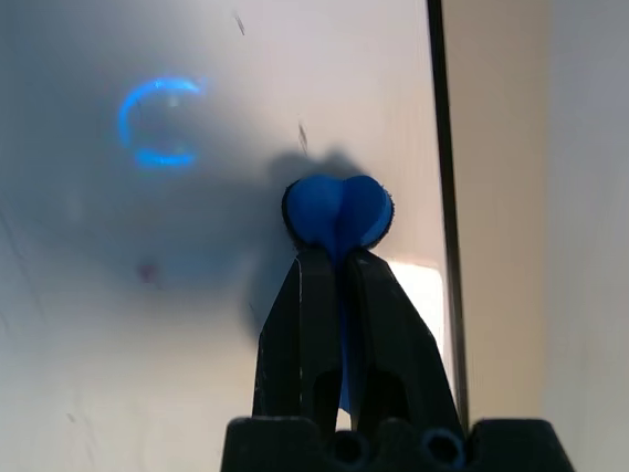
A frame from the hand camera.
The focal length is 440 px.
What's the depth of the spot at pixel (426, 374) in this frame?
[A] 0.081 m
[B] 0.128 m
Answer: A
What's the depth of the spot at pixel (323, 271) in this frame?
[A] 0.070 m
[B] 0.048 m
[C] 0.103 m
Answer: C
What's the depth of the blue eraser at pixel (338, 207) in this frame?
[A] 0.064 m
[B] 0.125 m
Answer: B
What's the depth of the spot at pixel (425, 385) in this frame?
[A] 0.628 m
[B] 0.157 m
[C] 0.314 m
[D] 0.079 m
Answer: D
